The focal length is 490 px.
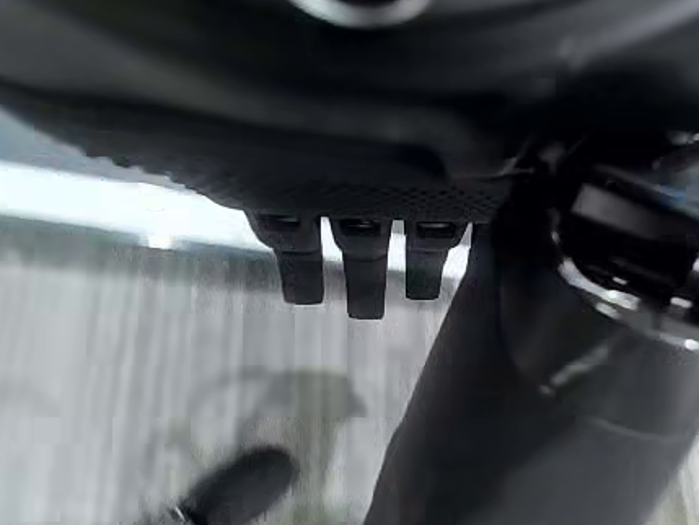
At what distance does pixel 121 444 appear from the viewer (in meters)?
0.55

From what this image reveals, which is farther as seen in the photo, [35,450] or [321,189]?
[35,450]

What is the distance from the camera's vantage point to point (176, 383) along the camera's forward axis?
1.925ft

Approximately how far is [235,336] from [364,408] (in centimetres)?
18.5

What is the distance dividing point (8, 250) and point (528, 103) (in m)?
0.66

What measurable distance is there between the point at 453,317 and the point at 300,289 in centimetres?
8.2

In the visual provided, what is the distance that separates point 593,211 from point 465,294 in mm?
24

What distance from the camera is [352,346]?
2.174 ft

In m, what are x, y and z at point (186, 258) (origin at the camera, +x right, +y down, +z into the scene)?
(-0.194, -0.003, 0.640)

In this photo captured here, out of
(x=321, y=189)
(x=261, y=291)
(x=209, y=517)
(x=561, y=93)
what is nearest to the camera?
(x=561, y=93)

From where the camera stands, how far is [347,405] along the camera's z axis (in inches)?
24.88

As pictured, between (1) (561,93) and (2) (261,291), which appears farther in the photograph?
(2) (261,291)

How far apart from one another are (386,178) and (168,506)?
0.58 m

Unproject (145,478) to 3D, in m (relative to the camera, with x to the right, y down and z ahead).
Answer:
(-0.215, 0.232, 0.548)

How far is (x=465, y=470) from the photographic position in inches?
3.02

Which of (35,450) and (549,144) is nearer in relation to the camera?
(549,144)

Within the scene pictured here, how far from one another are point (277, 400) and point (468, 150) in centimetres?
58.7

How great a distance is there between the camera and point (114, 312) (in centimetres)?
59.7

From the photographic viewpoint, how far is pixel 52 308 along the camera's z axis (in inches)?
22.91

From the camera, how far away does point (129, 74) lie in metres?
0.06

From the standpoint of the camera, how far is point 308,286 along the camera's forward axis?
15.5 centimetres

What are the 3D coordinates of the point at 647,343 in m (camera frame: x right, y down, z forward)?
(0.037, 0.010, 0.056)

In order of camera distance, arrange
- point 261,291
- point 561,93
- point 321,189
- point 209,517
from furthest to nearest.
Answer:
1. point 261,291
2. point 209,517
3. point 321,189
4. point 561,93
